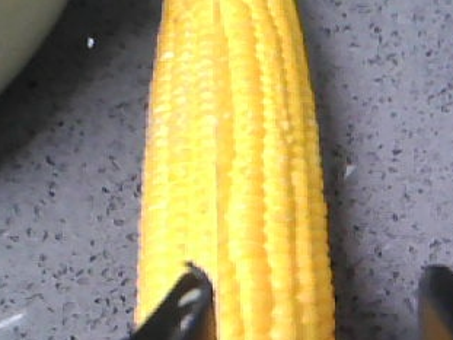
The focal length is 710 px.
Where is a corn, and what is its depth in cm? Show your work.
Position in the image: (232, 161)
Edges: (142, 176), (321, 168)
Size in pixels = sqrt((321 - 142)**2 + (176 - 168)**2) = 179 px
Physical size ~ 4.9 cm
Depth = focal length * physical size / size in pixels = 710 * 4.9 / 179 = 19.4 cm
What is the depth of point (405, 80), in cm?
24.9
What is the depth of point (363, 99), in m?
0.25
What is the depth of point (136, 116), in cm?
24.3
